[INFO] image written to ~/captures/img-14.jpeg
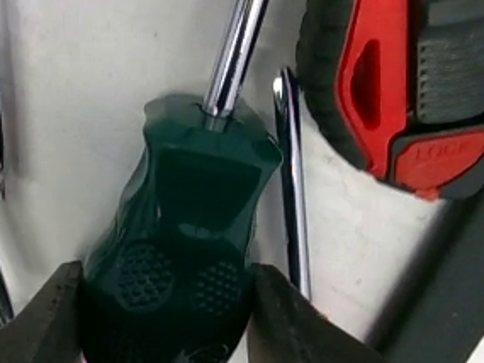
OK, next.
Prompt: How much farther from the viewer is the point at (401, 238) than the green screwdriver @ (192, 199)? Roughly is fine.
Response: Roughly 0.04 m

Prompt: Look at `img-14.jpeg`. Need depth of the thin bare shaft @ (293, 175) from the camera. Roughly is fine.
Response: Roughly 0.14 m

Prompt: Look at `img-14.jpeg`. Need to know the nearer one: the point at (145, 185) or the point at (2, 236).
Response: The point at (145, 185)

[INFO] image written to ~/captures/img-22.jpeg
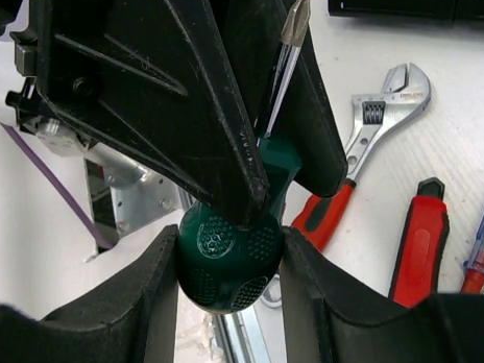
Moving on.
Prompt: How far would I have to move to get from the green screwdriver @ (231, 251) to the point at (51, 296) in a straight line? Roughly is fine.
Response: Roughly 0.44 m

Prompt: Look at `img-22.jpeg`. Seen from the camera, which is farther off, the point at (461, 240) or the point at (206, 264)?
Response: The point at (461, 240)

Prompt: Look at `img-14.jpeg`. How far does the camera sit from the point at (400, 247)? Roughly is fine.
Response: Roughly 0.16 m

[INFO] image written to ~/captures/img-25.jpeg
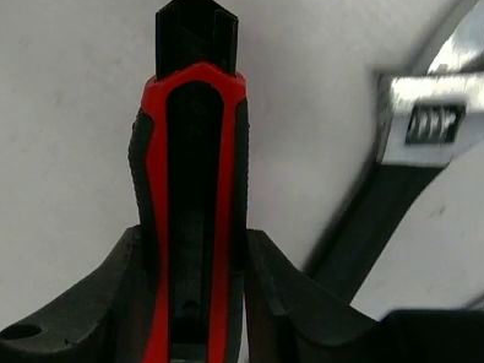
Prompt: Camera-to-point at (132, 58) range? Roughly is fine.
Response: Roughly 0.15 m

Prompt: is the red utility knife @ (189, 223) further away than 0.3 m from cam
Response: No

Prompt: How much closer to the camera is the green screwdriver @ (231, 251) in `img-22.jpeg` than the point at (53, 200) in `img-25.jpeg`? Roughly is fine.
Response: 0.05 m

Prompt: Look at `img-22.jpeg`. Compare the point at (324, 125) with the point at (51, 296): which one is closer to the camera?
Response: The point at (324, 125)

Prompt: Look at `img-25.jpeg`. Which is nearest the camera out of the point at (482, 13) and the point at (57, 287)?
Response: The point at (482, 13)

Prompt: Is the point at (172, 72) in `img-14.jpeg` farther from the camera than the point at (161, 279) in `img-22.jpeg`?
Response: Yes

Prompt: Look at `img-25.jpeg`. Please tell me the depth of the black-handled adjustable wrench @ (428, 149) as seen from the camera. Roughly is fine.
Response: Roughly 0.16 m

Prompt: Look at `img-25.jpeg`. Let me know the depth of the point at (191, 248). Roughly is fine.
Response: Roughly 0.13 m

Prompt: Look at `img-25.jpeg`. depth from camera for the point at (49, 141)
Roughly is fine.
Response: Roughly 0.17 m

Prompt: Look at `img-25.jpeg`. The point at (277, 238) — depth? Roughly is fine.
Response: Roughly 0.19 m

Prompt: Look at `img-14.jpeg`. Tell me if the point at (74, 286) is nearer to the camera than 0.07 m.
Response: No

